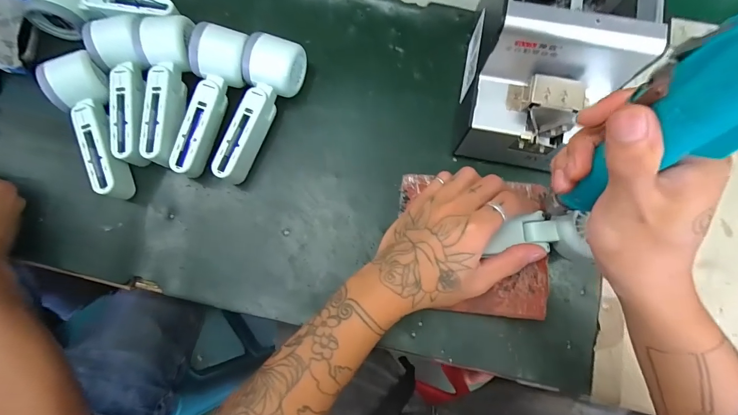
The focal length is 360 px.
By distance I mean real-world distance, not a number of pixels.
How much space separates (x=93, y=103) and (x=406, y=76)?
35.4 centimetres

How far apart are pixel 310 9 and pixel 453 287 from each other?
1.238ft

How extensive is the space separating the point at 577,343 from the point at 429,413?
0.753 feet

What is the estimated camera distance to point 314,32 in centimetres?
44.8

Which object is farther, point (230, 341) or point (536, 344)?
point (230, 341)

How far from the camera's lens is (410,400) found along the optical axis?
0.54 meters

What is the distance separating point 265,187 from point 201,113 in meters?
0.10

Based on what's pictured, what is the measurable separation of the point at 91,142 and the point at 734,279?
686 mm

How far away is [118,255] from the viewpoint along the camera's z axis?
15.50 inches

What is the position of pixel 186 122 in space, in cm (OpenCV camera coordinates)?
(-19.3, -9.0, 38.4)

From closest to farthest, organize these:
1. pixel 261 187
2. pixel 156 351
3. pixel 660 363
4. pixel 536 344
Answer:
1. pixel 660 363
2. pixel 536 344
3. pixel 261 187
4. pixel 156 351

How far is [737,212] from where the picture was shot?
1.294ft

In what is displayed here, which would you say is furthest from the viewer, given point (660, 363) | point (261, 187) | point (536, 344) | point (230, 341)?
point (230, 341)

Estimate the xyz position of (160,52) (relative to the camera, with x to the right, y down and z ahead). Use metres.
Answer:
(-0.231, -0.171, 0.400)

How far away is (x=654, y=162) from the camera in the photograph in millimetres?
191

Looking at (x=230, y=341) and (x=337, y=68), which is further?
(x=230, y=341)

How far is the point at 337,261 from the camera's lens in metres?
0.40

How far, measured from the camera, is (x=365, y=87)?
0.44 meters

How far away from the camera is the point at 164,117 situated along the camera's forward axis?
387 mm

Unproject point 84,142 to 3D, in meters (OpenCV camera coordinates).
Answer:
(-0.302, -0.070, 0.383)

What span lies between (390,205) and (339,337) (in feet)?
0.53

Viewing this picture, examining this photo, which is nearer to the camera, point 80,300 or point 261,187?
point 261,187

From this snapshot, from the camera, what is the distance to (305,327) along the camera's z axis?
321 millimetres
